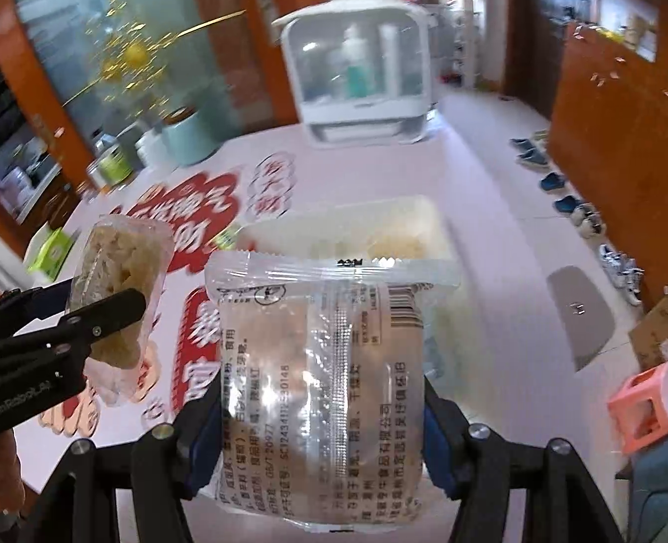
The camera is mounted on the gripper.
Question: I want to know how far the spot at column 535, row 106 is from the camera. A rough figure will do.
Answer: About 208 centimetres

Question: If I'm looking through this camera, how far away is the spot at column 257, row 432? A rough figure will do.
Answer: About 9 centimetres

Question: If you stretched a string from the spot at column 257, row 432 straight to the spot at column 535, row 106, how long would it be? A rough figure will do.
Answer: About 322 centimetres

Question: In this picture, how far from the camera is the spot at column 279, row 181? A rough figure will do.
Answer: About 54 centimetres

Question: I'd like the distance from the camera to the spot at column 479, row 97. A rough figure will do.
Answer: About 227 centimetres

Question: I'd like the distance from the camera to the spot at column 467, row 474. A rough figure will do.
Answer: About 6 centimetres

